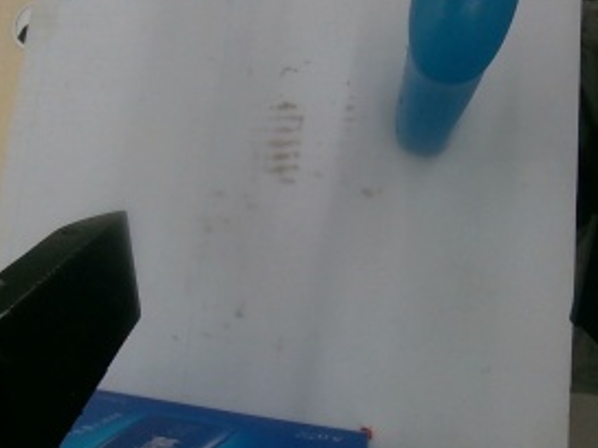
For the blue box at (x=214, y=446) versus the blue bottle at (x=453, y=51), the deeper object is the blue box.
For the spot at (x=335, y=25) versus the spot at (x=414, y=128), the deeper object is the spot at (x=335, y=25).
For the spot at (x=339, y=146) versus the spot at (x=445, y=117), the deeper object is the spot at (x=339, y=146).
